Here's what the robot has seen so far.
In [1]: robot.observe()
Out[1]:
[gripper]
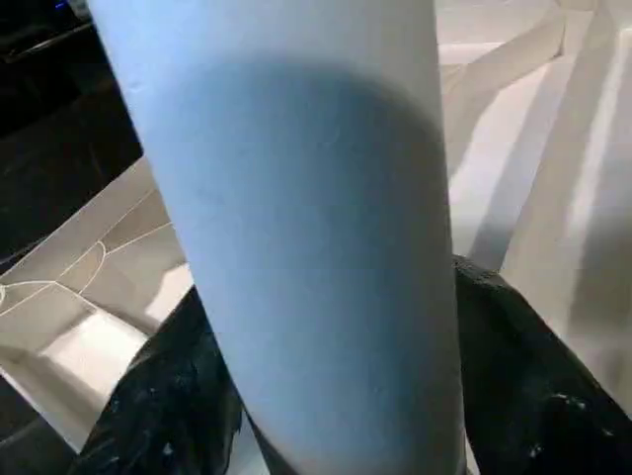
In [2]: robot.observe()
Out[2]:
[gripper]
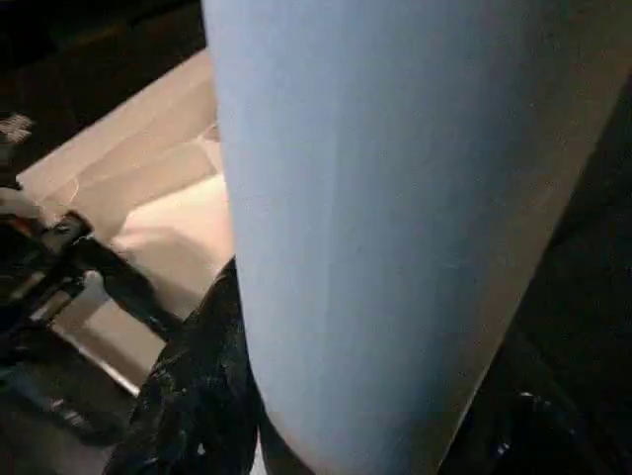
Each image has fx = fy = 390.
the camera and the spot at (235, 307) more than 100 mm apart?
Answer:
No.
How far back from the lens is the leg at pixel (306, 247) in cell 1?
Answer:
54 mm.
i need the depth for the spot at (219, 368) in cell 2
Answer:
66 mm.
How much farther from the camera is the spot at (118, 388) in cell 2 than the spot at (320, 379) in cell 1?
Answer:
143 mm.
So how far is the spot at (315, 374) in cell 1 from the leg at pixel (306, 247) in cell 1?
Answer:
22 mm.
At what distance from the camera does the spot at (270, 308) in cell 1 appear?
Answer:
58 mm.
